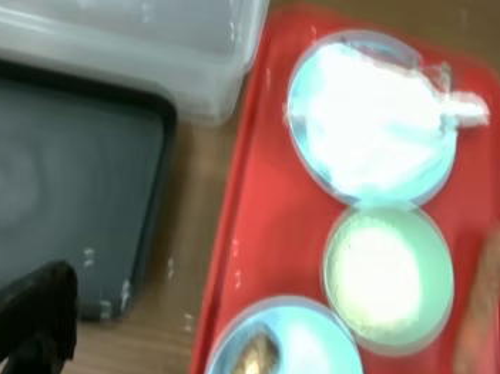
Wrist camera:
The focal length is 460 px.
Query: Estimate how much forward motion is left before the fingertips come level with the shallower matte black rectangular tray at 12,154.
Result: ~0.25 m.
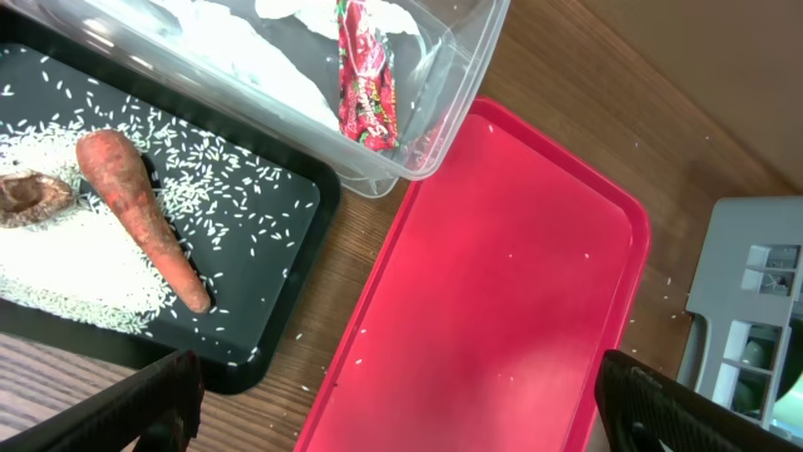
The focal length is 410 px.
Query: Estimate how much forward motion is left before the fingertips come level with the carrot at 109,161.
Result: ~0.19 m.
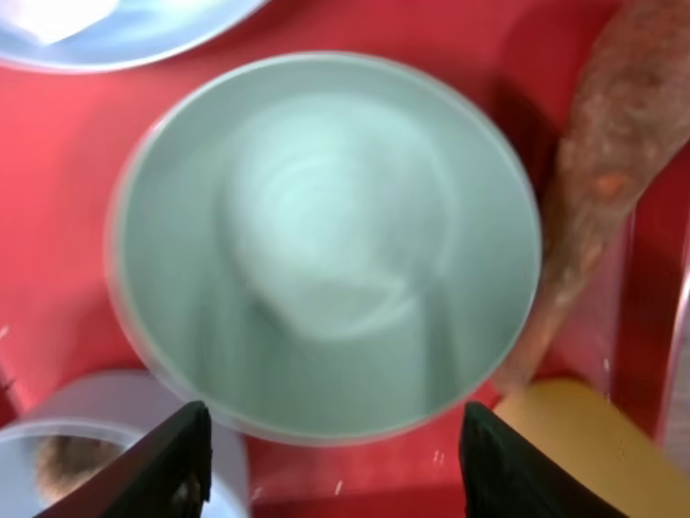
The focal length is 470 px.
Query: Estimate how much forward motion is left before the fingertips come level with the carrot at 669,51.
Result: ~0.06 m.
